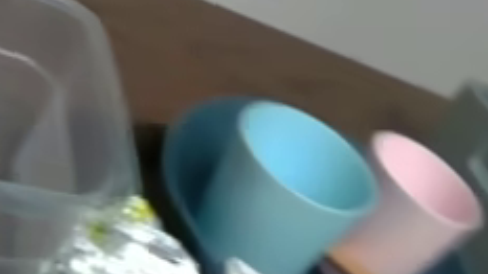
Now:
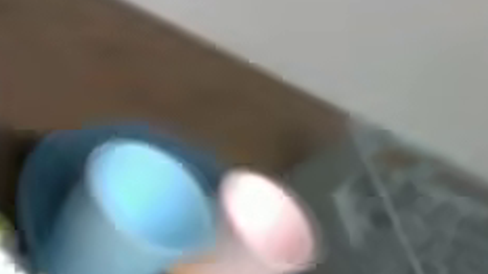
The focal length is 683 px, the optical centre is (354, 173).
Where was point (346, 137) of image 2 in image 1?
[465, 101]
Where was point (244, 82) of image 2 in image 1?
[339, 71]
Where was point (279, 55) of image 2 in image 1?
[369, 40]
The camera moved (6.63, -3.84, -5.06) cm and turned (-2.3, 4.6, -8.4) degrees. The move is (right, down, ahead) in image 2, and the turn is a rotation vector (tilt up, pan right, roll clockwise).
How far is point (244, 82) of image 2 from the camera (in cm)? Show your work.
Same point in image 1: (339, 71)
Lens distortion: small
Corrected for the turn = (339, 71) rotated by (2.3, -4.6, 8.4) degrees = (301, 37)
Disparity in x = 301 - 244 = 57 px
Pixels from centre = 301 - 354 = -53 px
Depth = (focal length * move right - pixels from centre * move ahead) / disparity = (683 * 6.63 - (-53) * (-5.06)) / 57 = (4528.29 - 268.18) / 57 = 4260.11 / 57 = 74.7 cm
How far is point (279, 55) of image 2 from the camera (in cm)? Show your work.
Same point in image 1: (369, 40)
Lens distortion: small
Corrected for the turn = (369, 40) rotated by (2.3, -4.6, 8.4) degrees = (336, 11)
Disparity in x = 336 - 279 = 57 px
Pixels from centre = 336 - 354 = -18 px
Depth = (focal length * move right - pixels from centre * move ahead) / disparity = (683 * 6.63 - (-18) * (-5.06)) / 57 = (4528.29 - 91.08) / 57 = 4437.21 / 57 = 77.8 cm
